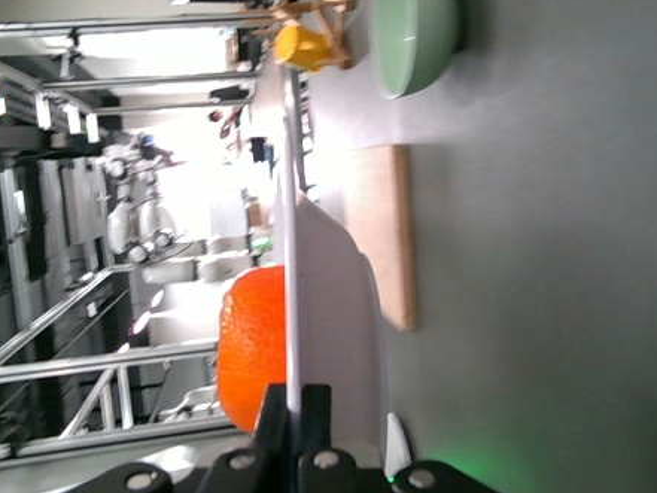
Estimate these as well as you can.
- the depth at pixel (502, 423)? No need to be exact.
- 512 mm
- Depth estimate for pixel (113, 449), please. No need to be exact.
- 1395 mm
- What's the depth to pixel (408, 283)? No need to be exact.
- 735 mm
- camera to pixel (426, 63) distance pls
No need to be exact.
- 493 mm
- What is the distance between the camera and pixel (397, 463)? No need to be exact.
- 825 mm
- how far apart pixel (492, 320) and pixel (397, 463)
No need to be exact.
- 395 mm
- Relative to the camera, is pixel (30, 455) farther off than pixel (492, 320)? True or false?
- true
